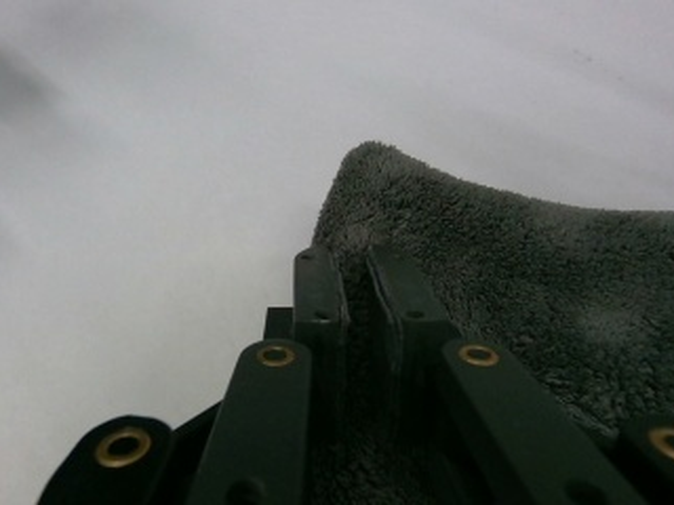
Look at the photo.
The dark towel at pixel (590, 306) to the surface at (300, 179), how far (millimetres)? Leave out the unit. 111
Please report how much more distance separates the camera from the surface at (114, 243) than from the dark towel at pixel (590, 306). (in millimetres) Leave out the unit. 77
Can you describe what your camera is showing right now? The black fingers of my gripper are at the corner of a fluffy dark grey cloth that lies on a plain white surface.
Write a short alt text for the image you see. A black robot gripper at the corner of a plush grey cloth on a white surface.
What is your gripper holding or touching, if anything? A fluffy dark grey cloth
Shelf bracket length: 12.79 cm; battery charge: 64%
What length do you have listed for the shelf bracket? 12.79 cm
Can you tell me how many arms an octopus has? An octopus has eight arms.
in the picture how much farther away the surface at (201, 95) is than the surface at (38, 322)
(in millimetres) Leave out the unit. 50
